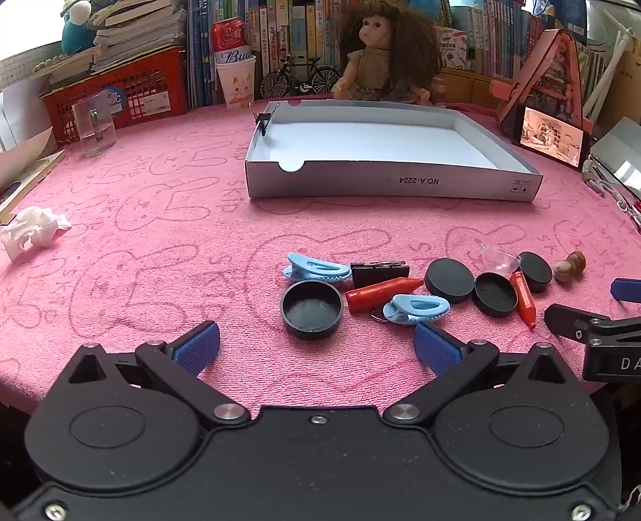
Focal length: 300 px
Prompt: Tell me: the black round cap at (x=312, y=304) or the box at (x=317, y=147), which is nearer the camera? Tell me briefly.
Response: Should be the black round cap.

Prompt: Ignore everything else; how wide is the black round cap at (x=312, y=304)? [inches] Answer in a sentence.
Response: That'd be about 1.3 inches.

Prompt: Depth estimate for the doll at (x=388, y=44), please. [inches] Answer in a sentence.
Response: Its depth is about 16.9 inches.

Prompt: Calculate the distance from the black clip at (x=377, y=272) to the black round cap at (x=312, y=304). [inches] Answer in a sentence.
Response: I get 1.7 inches.

